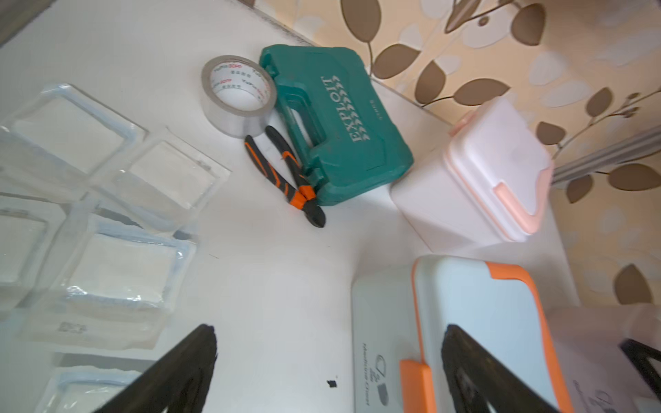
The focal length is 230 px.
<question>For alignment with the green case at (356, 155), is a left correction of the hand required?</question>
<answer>no</answer>
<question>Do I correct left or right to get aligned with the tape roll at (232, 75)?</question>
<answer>left</answer>
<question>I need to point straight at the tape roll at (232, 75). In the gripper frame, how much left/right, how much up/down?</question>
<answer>left 14.0 cm, up 9.5 cm</answer>
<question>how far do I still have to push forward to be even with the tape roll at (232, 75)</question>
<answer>31.6 cm</answer>
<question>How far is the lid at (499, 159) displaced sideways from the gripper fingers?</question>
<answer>right 22.9 cm</answer>
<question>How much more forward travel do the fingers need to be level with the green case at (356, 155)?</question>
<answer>27.4 cm</answer>
